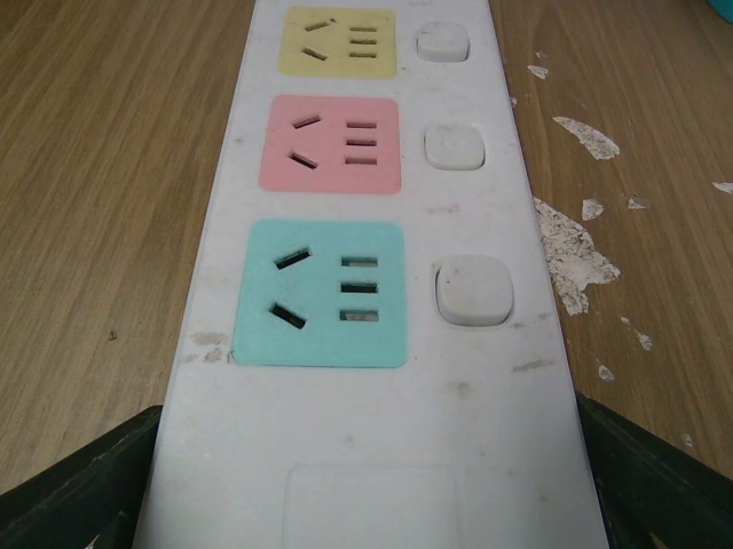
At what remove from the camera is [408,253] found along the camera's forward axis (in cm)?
9.8

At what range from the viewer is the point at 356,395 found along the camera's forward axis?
0.268ft

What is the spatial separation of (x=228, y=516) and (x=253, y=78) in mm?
107

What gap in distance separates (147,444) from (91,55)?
0.505 ft

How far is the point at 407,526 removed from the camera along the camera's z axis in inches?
2.83

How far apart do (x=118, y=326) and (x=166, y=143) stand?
0.066 metres

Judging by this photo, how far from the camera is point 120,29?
0.574ft

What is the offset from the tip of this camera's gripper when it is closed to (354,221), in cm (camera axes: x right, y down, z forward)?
(-0.4, -4.5, 0.5)

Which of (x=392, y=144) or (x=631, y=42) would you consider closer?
(x=392, y=144)

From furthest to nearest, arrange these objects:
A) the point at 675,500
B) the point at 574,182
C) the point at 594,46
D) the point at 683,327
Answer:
the point at 594,46 > the point at 574,182 > the point at 683,327 > the point at 675,500

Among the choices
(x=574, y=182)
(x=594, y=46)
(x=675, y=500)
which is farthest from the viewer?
(x=594, y=46)

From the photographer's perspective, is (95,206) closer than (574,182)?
Yes

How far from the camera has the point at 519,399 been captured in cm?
8.3

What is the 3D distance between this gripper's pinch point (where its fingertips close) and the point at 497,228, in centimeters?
5.3

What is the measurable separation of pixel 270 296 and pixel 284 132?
0.047m

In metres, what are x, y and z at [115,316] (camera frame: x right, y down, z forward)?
(-0.067, 0.011, 0.118)

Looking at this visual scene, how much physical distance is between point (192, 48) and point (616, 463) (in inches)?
7.52

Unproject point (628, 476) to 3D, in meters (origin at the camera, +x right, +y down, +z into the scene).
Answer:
(0.042, 0.032, 0.072)

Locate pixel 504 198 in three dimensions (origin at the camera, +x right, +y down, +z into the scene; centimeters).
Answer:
(3.3, -1.9, 10.7)

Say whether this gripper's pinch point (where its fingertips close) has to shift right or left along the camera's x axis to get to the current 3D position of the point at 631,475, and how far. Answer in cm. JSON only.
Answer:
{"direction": "right", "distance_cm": 4.2}

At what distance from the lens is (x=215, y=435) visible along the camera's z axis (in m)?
0.077

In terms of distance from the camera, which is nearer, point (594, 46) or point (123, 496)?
point (123, 496)

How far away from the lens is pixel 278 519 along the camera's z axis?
0.072 metres

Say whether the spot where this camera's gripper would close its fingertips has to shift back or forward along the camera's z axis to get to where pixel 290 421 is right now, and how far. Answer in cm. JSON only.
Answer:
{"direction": "back", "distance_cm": 1.7}

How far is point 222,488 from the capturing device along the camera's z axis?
0.074 metres

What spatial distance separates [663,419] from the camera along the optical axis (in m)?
0.119

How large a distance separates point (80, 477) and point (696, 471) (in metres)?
0.089
